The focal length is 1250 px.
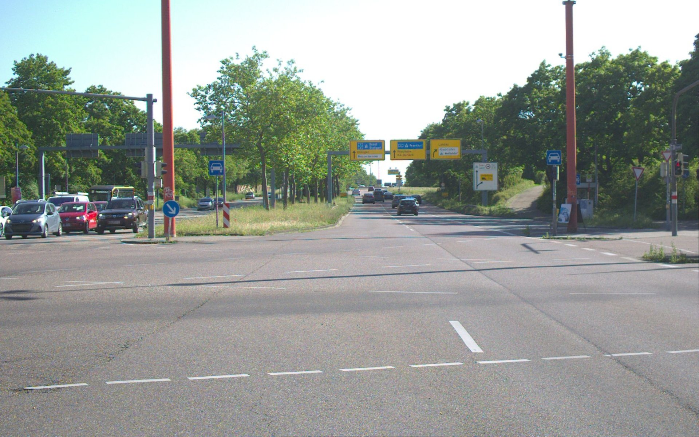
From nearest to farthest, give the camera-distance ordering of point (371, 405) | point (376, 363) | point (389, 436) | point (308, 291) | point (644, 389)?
1. point (389, 436)
2. point (371, 405)
3. point (644, 389)
4. point (376, 363)
5. point (308, 291)

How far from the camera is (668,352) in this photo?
12815 mm

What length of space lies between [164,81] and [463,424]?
40736 millimetres

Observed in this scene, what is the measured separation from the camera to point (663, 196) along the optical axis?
250ft

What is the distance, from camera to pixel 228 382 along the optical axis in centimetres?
1064

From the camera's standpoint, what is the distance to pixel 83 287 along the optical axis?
69.5ft

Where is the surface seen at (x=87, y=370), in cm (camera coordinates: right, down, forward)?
(-239, 143, 1150)

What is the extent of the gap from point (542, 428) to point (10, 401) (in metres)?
4.13

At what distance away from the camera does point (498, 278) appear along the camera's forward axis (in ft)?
77.9

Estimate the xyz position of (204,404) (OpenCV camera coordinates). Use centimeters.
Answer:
(-111, 146, 964)

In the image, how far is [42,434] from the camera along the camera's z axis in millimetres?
8340

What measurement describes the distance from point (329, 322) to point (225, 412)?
614 cm

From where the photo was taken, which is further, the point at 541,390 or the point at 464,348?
the point at 464,348

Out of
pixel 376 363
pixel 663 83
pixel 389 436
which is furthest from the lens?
pixel 663 83

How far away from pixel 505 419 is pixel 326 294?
11.1m

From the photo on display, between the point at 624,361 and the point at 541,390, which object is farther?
the point at 624,361

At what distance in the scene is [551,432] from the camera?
8.35 metres

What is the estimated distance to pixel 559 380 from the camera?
35.6 ft

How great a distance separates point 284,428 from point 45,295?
11779mm

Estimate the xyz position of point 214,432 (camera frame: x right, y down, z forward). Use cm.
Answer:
(-89, 146, 840)

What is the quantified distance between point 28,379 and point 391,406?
3.42m

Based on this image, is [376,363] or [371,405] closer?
[371,405]

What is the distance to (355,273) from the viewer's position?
25198 millimetres
